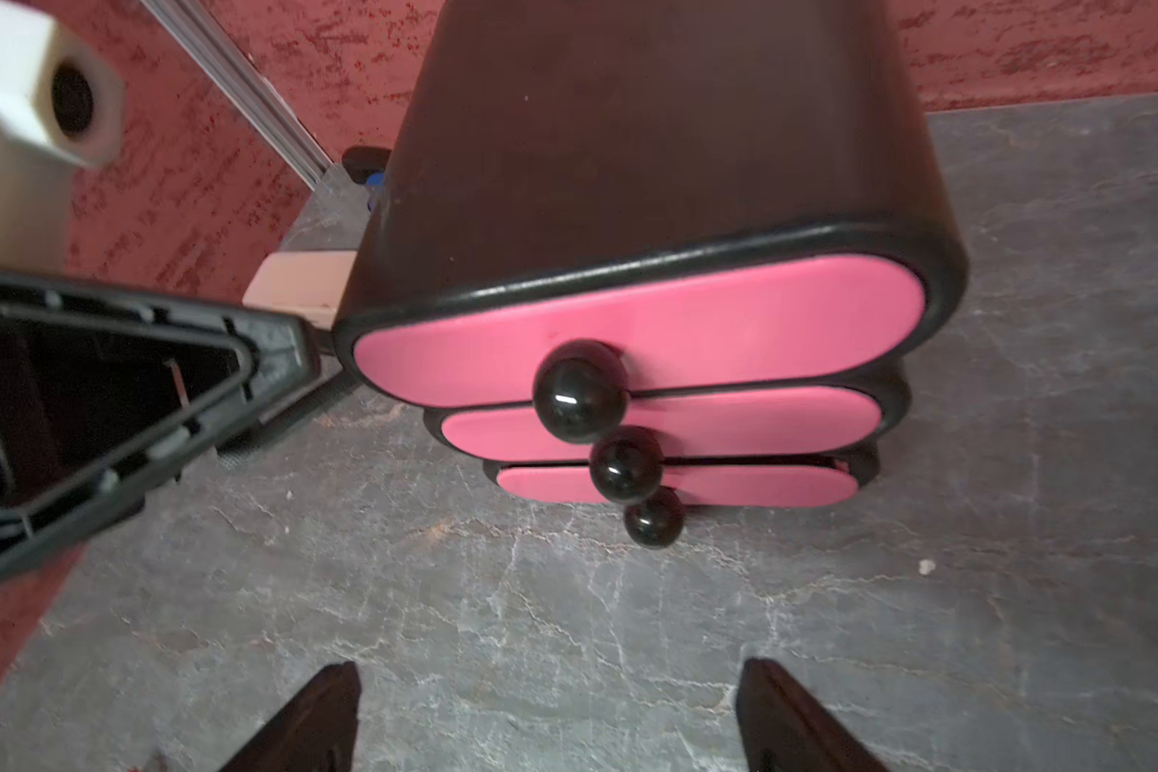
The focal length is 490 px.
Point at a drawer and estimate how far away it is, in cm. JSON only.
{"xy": [645, 138], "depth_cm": 14.1}
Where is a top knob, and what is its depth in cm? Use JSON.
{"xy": [579, 392], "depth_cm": 14.2}
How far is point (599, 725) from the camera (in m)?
0.25
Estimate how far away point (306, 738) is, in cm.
7.6
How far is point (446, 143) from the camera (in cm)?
18.3
